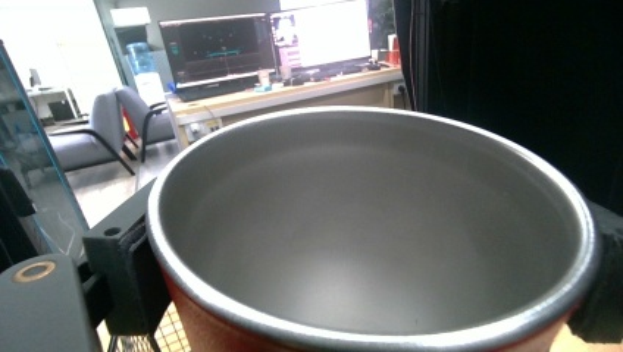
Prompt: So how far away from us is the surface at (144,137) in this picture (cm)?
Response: 318.8

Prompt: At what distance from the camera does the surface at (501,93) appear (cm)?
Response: 125.9

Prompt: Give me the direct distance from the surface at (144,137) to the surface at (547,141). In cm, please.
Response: 326.3

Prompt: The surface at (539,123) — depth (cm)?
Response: 114.2

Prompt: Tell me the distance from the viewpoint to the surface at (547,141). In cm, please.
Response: 112.6

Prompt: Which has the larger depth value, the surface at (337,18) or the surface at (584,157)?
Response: surface at (337,18)

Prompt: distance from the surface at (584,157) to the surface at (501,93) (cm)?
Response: 38.2

